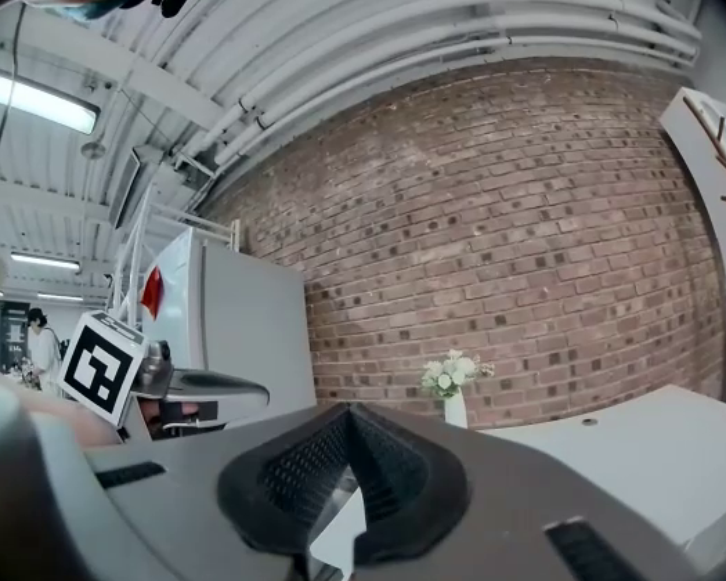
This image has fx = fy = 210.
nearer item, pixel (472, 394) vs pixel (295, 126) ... pixel (472, 394)
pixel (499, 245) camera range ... 69.9 cm
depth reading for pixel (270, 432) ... 6.7 cm
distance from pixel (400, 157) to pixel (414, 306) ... 70.2 cm
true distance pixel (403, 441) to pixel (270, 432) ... 5.1 cm
